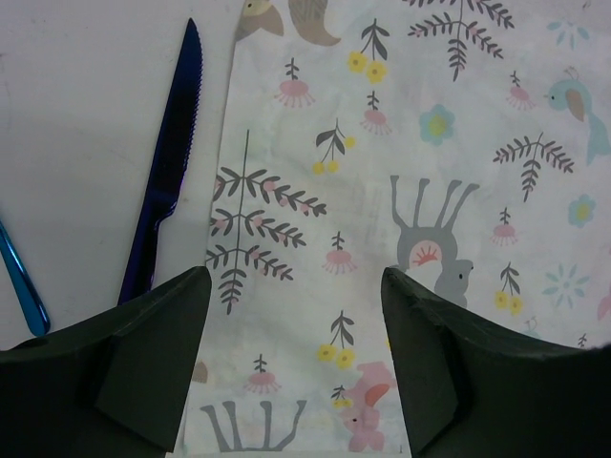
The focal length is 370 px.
Operator: How far back from the lens is the point at (14,271)? Roughly is fine.
Robot: about 216 mm
Operator: How far off is the point at (31,293) from whoever took this picture? Roughly is fine.
Robot: about 219 mm
Operator: Under 200 mm from the camera, the point at (81,344)? (Y/N)
Robot: Y
